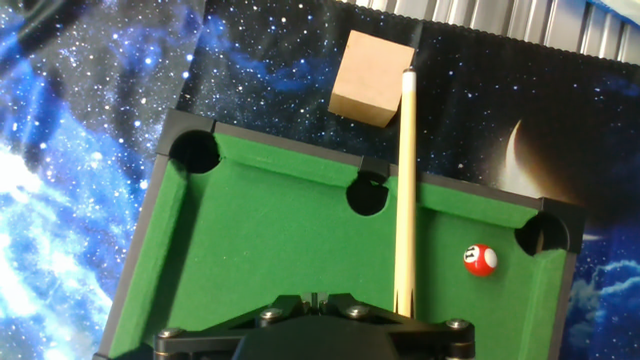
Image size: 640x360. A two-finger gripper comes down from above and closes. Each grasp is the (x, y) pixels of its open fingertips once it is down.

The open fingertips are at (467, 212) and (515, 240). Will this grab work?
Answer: No

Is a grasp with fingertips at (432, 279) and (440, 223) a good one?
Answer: No

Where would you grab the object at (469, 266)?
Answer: [[470, 287], [479, 231]]

